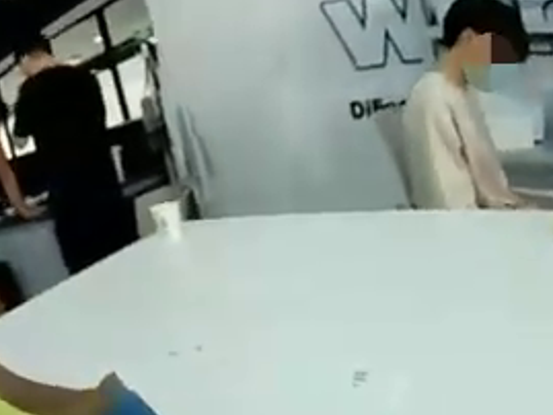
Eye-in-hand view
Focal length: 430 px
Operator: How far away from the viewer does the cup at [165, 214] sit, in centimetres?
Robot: I'd estimate 105 cm.
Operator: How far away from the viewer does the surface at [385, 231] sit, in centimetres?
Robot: I'd estimate 83 cm.
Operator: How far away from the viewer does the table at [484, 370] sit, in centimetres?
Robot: I'd estimate 37 cm.
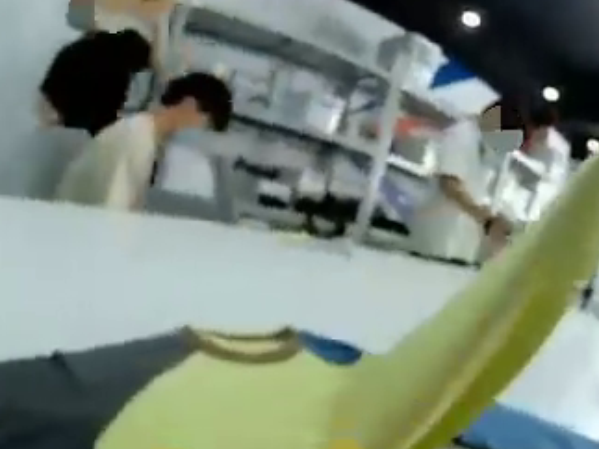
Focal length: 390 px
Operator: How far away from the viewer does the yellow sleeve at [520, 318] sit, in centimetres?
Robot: I'd estimate 18 cm.
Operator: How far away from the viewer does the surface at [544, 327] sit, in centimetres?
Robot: I'd estimate 18 cm.
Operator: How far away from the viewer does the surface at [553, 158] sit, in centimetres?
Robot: I'd estimate 433 cm.
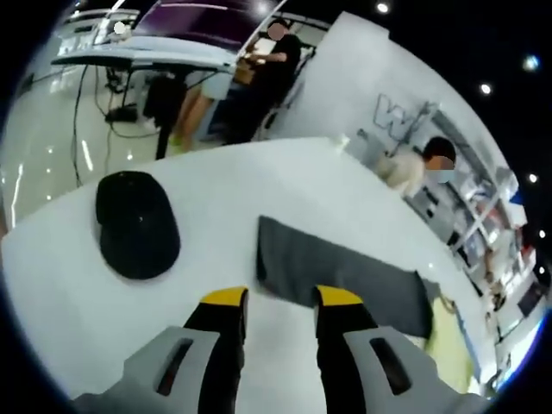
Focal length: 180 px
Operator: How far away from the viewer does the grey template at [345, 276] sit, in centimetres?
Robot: I'd estimate 19 cm.
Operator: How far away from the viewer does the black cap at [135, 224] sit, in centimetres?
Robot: I'd estimate 9 cm.
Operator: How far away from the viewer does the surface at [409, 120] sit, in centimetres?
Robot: I'd estimate 190 cm.
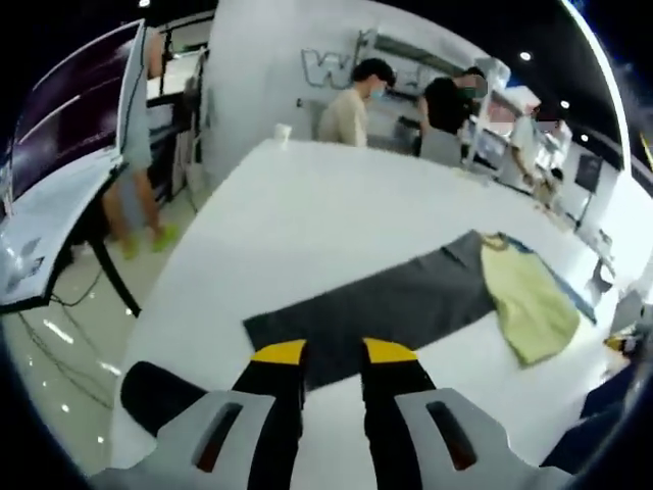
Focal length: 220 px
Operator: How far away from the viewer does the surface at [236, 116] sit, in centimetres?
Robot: I'd estimate 192 cm.
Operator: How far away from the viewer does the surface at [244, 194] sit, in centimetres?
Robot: I'd estimate 41 cm.
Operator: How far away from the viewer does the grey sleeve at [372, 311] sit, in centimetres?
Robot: I'd estimate 23 cm.
